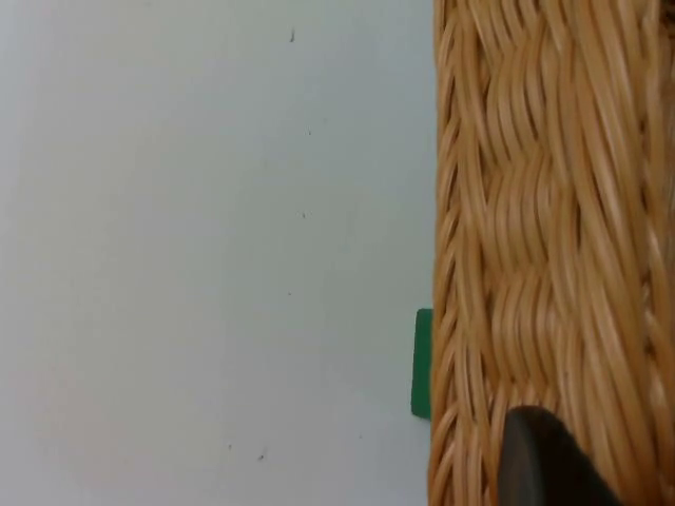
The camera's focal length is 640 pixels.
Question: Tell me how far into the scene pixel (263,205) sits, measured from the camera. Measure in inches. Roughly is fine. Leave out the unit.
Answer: 11

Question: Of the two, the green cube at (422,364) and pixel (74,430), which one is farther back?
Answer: green cube at (422,364)

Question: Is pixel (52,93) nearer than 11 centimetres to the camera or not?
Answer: No

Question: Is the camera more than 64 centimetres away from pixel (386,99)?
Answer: No

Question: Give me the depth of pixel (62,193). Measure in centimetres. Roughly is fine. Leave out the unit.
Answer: 24

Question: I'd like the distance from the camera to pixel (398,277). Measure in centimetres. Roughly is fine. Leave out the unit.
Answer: 32

